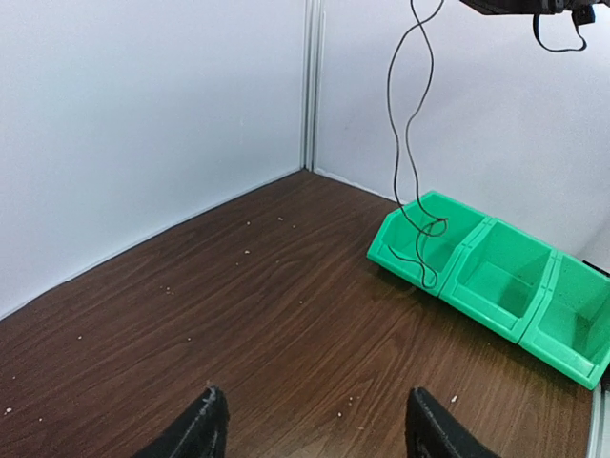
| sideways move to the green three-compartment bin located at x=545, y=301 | right by 27.2 centimetres |
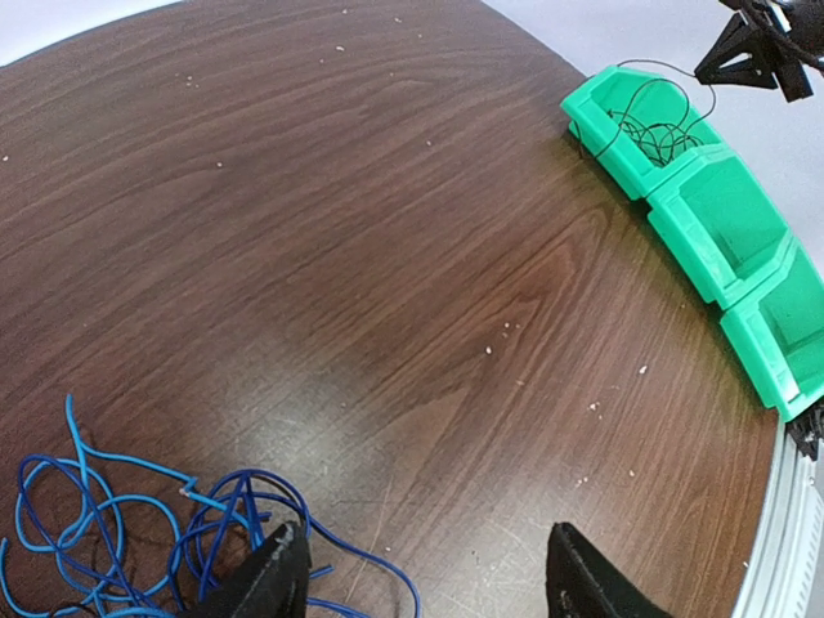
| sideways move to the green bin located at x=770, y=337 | right by 29.3 centimetres |
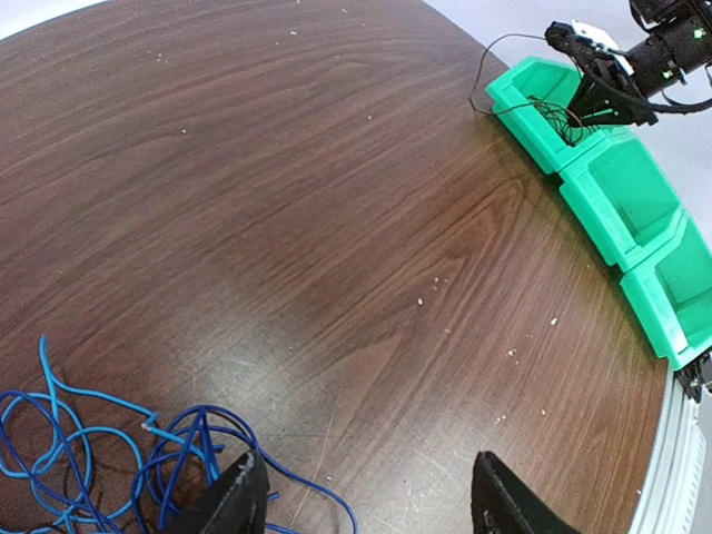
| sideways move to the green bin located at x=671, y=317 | right by 30.0 centimetres |
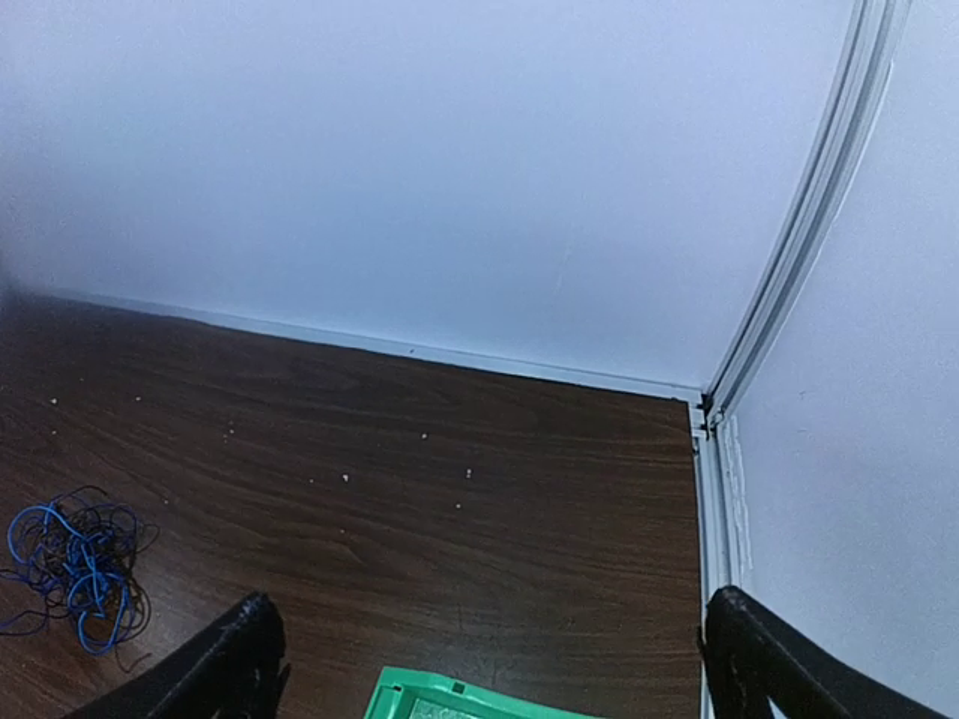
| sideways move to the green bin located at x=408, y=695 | left by 5.4 centimetres |
